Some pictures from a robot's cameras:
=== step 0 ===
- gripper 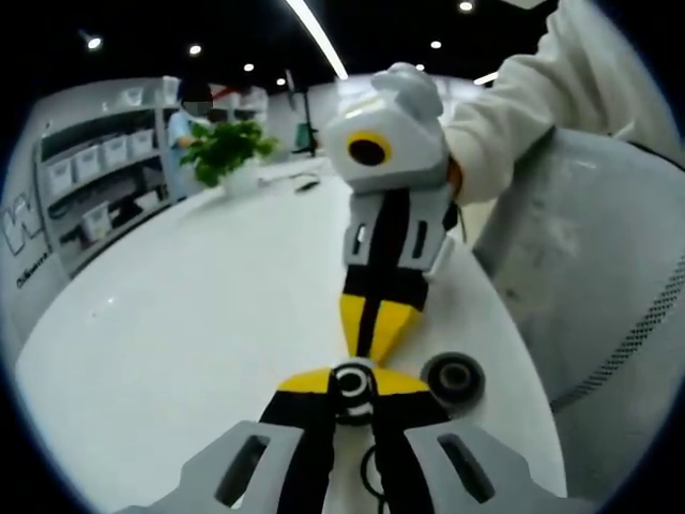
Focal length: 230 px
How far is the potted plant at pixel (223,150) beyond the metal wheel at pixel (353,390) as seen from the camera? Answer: Depth difference is 481 mm.
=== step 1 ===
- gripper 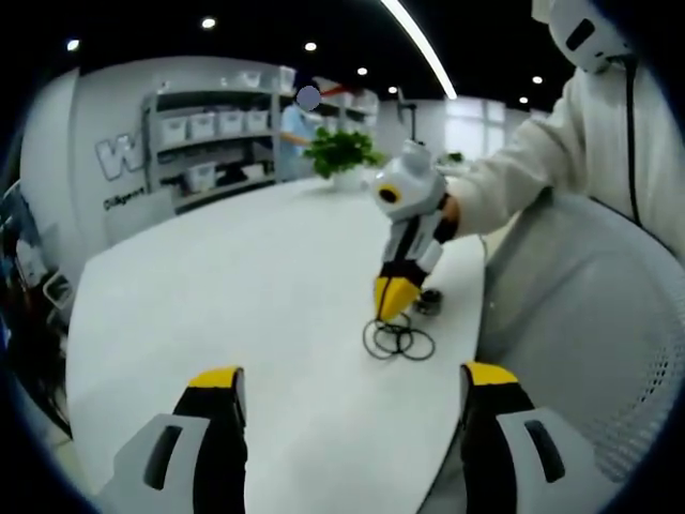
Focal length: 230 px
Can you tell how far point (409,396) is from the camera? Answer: That's 173 mm.
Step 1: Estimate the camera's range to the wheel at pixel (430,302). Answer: 266 mm.
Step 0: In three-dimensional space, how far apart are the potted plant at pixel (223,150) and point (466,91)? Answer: Around 5319 mm.
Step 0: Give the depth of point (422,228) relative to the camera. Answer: Its depth is about 143 mm.
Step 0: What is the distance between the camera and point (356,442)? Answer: Point (356,442) sits about 99 mm away.
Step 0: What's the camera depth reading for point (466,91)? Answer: Roughly 3422 mm.
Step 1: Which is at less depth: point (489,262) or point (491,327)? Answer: Point (491,327) is the nearer one.
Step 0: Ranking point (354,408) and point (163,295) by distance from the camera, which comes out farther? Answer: Point (163,295), I'd say.
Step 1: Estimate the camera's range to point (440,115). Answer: Somewhere near 3974 mm.
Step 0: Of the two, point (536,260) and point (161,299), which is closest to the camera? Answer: It's point (536,260).
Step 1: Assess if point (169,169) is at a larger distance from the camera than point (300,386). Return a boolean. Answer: true
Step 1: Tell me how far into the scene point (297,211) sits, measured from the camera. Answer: Somewhere near 724 mm.
